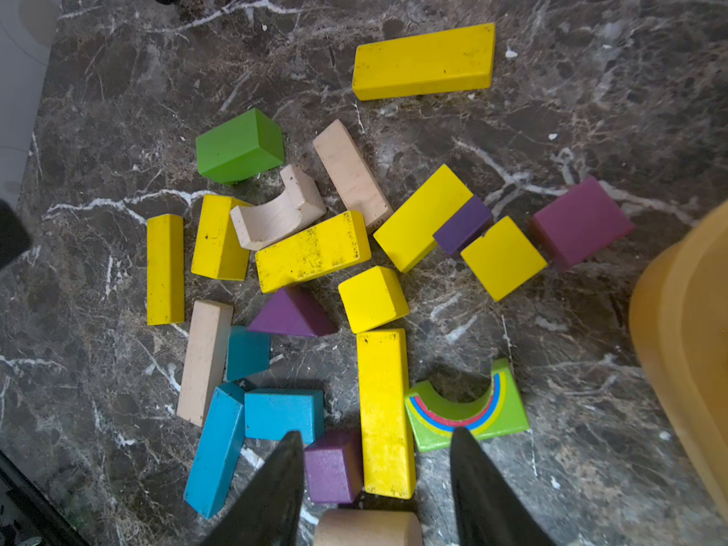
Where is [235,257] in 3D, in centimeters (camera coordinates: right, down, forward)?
(-9.9, -1.1, 24.2)

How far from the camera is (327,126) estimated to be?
0.234 metres

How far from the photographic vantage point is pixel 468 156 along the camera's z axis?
0.627 feet

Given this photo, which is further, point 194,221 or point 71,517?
point 71,517

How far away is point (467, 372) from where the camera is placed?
0.601 ft

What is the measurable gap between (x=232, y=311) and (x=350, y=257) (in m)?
0.126

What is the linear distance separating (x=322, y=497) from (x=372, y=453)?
0.038m

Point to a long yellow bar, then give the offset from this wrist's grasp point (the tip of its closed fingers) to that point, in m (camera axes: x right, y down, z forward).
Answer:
(385, 411), offset (0.009, 0.029, 0.091)

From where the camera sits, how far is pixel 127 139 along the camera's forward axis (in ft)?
1.091

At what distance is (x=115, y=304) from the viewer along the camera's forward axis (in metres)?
0.321

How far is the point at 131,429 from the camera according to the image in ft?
0.986

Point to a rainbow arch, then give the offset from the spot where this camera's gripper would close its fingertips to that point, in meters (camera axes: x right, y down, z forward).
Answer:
(466, 411), offset (0.052, 0.021, 0.071)

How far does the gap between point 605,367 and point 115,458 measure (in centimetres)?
41.5

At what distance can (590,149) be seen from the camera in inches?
6.48

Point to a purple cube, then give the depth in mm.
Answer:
(333, 466), 183 mm

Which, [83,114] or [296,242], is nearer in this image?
[296,242]

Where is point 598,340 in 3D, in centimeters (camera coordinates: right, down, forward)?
(12.5, 3.3, 15.8)

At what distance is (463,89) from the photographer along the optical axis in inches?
7.55

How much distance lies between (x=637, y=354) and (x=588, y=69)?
148 millimetres

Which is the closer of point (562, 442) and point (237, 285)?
point (562, 442)
